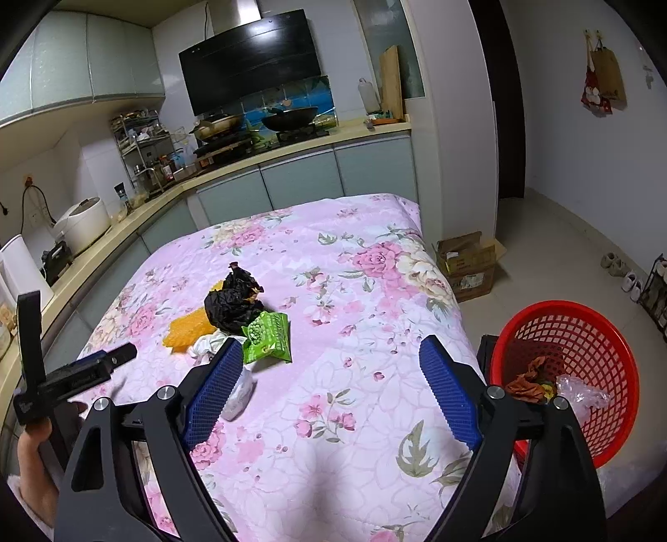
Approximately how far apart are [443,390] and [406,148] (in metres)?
1.249

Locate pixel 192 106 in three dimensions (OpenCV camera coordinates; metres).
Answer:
(-0.895, -1.075, 1.210)

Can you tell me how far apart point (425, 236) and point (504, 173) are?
1.285 metres

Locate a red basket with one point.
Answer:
(591, 333)

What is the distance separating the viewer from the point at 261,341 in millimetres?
246

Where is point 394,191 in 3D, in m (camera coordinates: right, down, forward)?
(0.323, -0.421, 1.236)

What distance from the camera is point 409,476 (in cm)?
13.1

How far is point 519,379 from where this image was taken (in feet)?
0.791

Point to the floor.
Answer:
[554, 233]

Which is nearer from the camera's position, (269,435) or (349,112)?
(269,435)

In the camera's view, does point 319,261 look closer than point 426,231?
Yes

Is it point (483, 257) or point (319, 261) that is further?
point (483, 257)

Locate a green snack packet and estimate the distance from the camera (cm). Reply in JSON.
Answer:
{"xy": [269, 337], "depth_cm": 24.4}

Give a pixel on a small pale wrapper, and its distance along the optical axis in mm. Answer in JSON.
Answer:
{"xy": [241, 394], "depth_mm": 206}

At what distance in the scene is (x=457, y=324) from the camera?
0.233 metres

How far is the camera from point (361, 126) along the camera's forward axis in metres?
1.275

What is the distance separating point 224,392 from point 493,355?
0.756 feet

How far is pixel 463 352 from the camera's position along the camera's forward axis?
0.201 m

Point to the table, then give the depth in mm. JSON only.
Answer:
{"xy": [341, 417], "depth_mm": 182}

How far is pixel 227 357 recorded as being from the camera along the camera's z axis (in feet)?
0.315

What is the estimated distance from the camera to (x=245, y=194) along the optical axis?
1.184 m

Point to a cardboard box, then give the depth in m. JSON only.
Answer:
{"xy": [471, 262], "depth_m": 0.999}

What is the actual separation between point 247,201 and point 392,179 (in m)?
0.728
